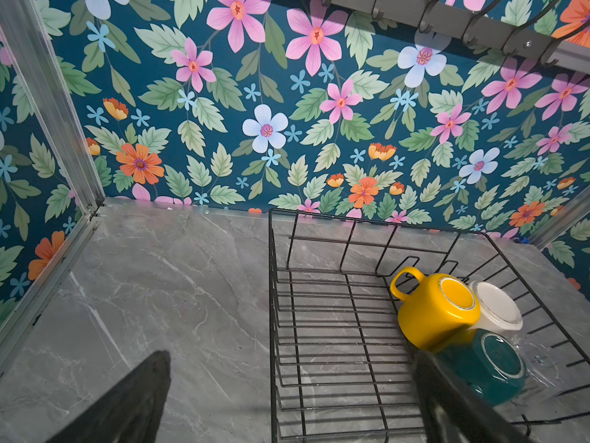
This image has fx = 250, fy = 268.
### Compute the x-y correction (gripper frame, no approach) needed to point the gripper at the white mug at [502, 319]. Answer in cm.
31.3 cm to the right / 19.1 cm down

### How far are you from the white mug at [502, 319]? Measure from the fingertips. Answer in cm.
Around 41.8 cm

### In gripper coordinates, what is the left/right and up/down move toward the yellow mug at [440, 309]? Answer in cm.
21.0 cm to the right / 16.5 cm down

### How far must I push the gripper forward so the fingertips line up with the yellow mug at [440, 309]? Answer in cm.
Around 19.3 cm

